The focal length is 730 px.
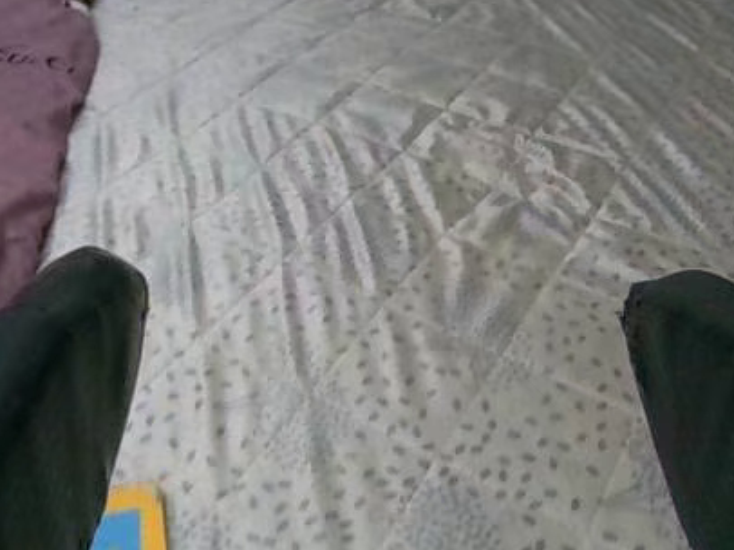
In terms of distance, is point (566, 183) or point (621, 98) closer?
point (566, 183)

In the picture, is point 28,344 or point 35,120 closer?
point 28,344

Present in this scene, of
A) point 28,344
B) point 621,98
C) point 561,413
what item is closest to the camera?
point 28,344

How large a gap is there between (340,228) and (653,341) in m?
0.520

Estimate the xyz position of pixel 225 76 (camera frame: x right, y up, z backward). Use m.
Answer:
(-0.153, 0.214, -0.788)

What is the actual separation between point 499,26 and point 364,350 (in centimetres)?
54.3

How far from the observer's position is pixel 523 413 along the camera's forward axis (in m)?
0.491

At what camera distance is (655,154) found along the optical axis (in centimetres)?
71.6

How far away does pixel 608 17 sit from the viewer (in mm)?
938

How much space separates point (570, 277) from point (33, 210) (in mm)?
430

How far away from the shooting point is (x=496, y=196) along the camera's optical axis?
0.657 m

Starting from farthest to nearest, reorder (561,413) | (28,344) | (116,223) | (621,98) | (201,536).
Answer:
(621,98) → (116,223) → (561,413) → (201,536) → (28,344)

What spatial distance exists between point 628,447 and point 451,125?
0.374m

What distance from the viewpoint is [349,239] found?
0.606 metres

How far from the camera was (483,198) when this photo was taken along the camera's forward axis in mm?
654

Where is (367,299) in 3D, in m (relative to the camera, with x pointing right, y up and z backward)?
(0.000, -0.018, -0.559)

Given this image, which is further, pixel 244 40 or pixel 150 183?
pixel 244 40

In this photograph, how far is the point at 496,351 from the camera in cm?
52.8

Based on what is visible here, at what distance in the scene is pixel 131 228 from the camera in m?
0.602

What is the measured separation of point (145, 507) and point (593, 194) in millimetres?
457

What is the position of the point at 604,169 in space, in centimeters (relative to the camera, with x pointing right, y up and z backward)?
(21.9, 9.8, -69.4)

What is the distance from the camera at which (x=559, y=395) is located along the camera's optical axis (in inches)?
19.82
